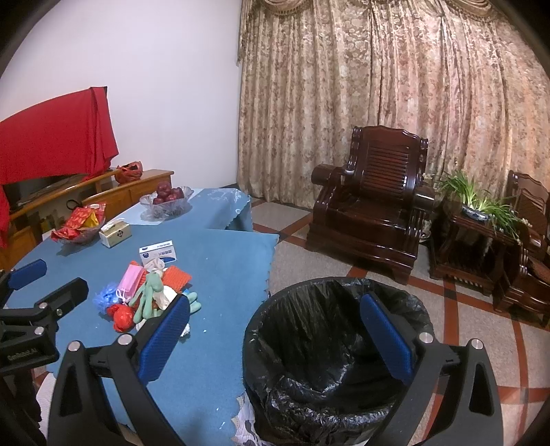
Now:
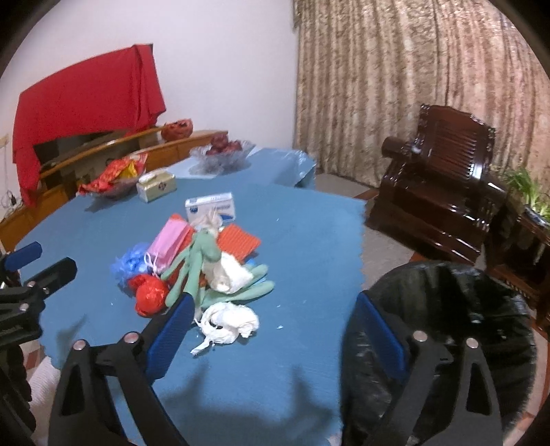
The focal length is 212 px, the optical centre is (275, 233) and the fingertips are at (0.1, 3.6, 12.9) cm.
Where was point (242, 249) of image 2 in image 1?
[179, 283]
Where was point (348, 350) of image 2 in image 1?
[245, 342]
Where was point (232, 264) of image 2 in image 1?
[170, 293]
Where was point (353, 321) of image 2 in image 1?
[250, 324]
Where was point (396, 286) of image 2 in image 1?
[288, 299]
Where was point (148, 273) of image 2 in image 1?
[119, 303]
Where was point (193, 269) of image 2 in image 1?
[148, 298]
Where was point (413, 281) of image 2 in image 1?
[304, 294]
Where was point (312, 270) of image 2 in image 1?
[229, 294]
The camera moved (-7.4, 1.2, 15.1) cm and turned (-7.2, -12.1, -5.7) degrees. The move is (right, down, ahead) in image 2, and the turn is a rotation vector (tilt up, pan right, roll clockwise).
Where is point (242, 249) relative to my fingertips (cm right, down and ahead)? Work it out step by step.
In image 1: (179, 283)
Lens distortion: too large to triangulate
Depth by eye: about 32.2 cm
Right of the camera = (x - centre x) * depth / focal length = (242 - 275) * 32.2 / 212 = -5.0 cm
Down from the camera = (y - centre y) * depth / focal length = (249 - 233) * 32.2 / 212 = 2.4 cm
Offset = (right, down, depth) - fingertips = (-5.0, 2.4, 32.2) - (0.1, 3.6, 12.9) = (-5.1, -1.2, 19.3) cm
Between the fingers? no
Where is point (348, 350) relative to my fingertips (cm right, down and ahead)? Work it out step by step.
In image 1: (245, 342)
Lens distortion: too large to triangulate
Depth by eye: about 19.0 cm
Right of the camera: about 7.8 cm
Down from the camera: about 12.4 cm
Offset = (right, down, depth) - fingertips = (7.8, 12.4, 19.0) - (0.1, 3.6, 12.9) = (7.7, 8.8, 6.1) cm
Between the fingers? no
